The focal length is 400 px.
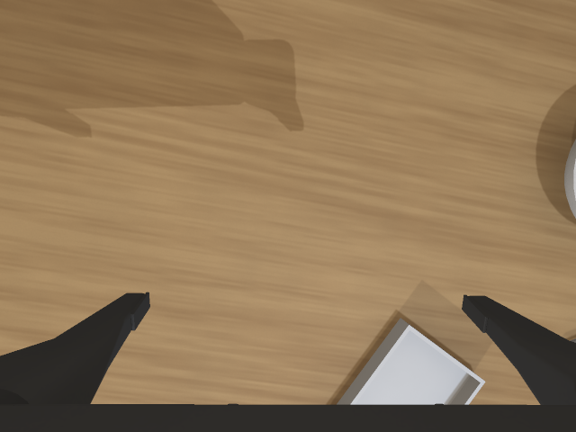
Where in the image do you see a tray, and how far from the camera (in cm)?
(412, 373), 26.9 cm

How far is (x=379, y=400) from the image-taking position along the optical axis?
0.267 metres

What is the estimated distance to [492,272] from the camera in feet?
0.900

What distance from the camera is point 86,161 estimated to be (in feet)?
0.779

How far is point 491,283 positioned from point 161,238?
0.720ft

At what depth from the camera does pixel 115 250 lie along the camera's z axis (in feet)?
0.797

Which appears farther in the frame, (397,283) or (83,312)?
(397,283)

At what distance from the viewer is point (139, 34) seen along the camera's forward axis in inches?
9.30

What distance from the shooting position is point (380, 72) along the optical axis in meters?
0.255

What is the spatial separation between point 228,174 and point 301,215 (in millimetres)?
52

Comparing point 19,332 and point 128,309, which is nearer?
point 128,309

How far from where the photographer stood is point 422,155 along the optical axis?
0.263 meters

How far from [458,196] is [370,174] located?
0.204 ft

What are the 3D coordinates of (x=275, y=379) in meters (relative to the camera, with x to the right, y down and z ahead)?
(-0.008, 0.105, 0.261)

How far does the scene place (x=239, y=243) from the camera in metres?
0.252

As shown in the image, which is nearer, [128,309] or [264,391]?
[128,309]

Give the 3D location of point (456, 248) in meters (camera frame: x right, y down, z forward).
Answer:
(0.113, 0.022, 0.270)

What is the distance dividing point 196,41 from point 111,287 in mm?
156
